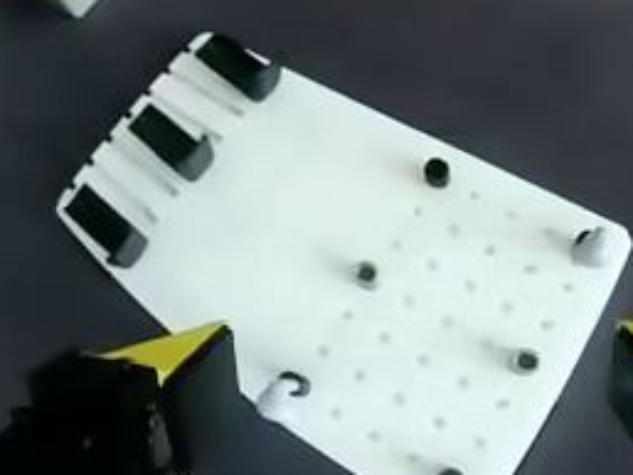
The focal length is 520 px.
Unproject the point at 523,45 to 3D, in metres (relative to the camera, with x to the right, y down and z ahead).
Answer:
(0.118, -0.111, 0.271)

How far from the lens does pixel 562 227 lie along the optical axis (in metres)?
0.222

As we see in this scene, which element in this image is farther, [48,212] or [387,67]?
[48,212]

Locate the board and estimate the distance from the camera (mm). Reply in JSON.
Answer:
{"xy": [301, 195], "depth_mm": 267}

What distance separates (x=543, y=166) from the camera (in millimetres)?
242

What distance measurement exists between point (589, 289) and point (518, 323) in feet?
0.119

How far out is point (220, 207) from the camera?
0.278 m

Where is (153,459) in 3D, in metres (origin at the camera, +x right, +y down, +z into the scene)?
(-0.028, 0.036, 0.077)

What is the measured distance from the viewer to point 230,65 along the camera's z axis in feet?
0.957

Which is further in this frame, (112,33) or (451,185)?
(112,33)

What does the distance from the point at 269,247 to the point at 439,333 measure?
9.3 centimetres

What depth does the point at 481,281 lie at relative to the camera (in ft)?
0.741

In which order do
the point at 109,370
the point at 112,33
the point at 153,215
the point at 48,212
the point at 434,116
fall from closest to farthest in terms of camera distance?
the point at 109,370, the point at 434,116, the point at 153,215, the point at 48,212, the point at 112,33

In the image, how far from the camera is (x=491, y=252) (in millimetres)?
229

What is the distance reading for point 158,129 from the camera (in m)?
0.284

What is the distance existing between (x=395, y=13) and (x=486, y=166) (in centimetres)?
12.7

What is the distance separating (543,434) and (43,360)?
0.897ft

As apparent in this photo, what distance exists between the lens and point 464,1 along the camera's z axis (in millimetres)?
295
